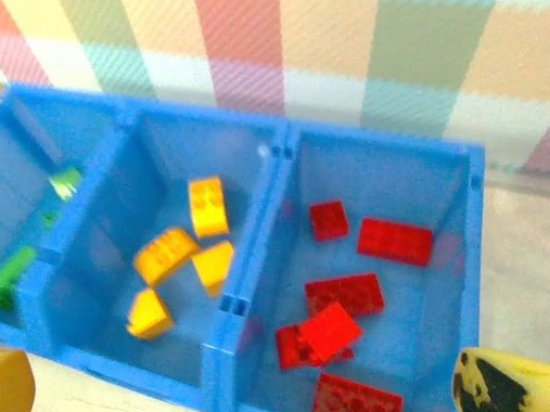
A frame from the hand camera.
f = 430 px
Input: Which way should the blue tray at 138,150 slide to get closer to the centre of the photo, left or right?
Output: right
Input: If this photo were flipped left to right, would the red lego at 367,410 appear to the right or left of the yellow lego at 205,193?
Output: left
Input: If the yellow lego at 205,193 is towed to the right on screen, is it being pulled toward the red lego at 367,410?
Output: yes
